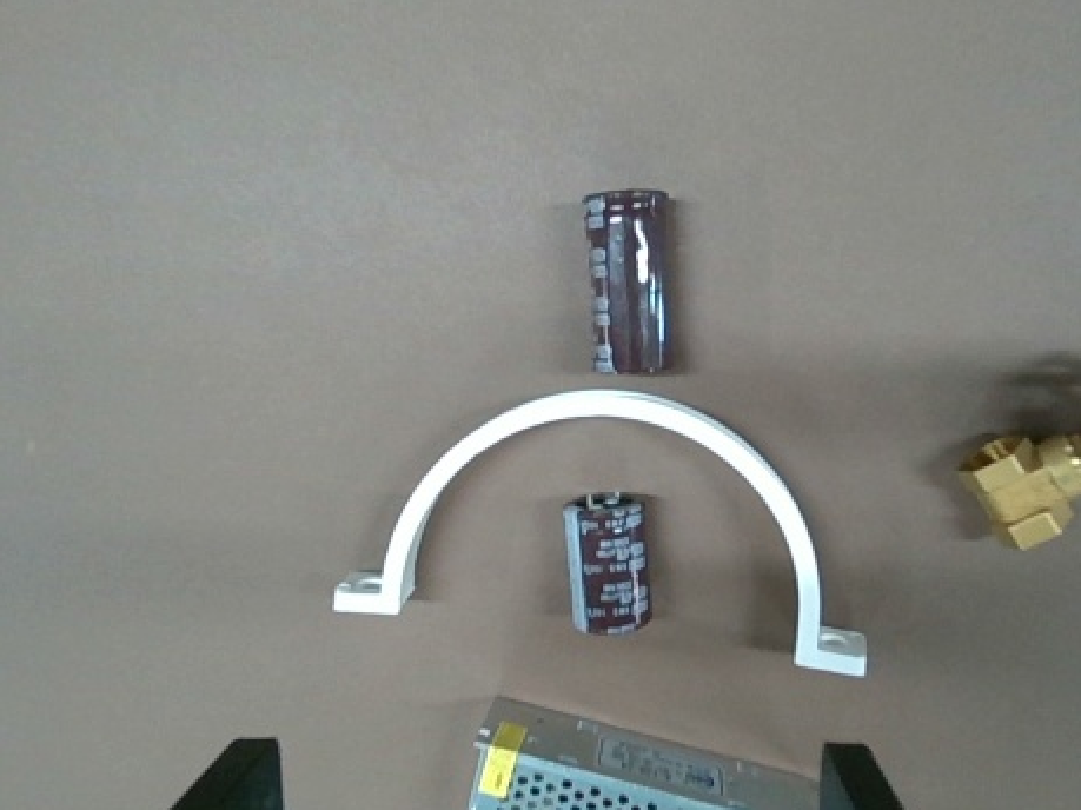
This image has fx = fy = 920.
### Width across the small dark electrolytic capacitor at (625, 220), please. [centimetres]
2.6cm

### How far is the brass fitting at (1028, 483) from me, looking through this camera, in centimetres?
31.3cm

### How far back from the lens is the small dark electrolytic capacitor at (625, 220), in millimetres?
305mm

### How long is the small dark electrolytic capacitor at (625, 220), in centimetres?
6.0cm

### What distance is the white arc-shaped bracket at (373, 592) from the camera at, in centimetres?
34.2cm

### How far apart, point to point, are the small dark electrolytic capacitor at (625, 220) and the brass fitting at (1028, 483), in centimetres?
16.5cm

